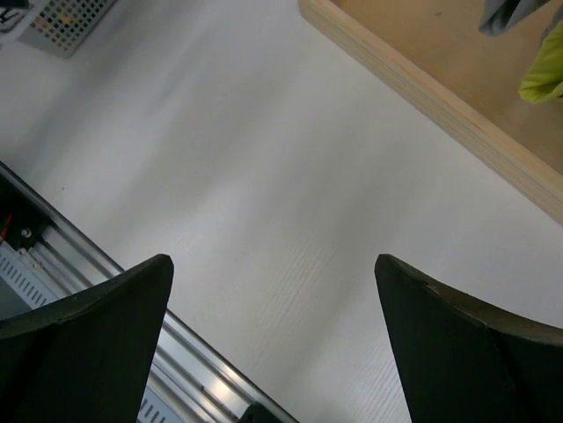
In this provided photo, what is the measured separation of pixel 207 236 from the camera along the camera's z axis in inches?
18.39

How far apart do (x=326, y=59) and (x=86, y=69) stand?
40.6 cm

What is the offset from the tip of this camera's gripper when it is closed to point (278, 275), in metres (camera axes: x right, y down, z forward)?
(0.000, 0.056, 0.285)

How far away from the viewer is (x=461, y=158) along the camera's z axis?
0.408m

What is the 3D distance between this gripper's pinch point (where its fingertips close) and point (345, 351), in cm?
29.7

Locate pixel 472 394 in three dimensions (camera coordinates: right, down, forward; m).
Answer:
(0.043, 0.040, 0.077)

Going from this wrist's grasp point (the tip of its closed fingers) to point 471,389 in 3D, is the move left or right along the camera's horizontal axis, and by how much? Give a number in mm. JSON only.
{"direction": "right", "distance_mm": 47}

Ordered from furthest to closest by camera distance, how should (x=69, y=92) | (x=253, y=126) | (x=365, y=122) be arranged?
(x=69, y=92)
(x=253, y=126)
(x=365, y=122)

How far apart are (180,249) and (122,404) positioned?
38.0cm

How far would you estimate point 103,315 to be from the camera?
9.2cm

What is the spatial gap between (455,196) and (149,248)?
1.323ft

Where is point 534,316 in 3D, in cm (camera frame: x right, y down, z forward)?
(26.8, 10.8, 36.1)

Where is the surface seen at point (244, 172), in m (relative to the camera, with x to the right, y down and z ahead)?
(-0.050, -0.057, 0.471)

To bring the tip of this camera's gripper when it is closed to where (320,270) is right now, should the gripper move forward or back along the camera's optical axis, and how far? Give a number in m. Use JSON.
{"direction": "forward", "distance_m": 0.274}

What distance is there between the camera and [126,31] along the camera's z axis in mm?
571

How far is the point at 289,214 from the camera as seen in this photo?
1.460 ft

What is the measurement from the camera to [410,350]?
114 mm

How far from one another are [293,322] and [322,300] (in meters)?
0.045

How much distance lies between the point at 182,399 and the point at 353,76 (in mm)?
476

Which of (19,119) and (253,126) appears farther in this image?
(19,119)

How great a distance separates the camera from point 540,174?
1.125ft

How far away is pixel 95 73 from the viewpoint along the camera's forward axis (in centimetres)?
57.0

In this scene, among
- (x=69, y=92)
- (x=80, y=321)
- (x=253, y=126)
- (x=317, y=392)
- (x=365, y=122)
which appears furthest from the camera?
(x=69, y=92)

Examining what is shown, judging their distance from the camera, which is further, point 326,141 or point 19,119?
point 19,119

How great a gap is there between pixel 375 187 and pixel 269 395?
282mm

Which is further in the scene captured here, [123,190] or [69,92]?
[69,92]

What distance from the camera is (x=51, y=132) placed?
568 millimetres
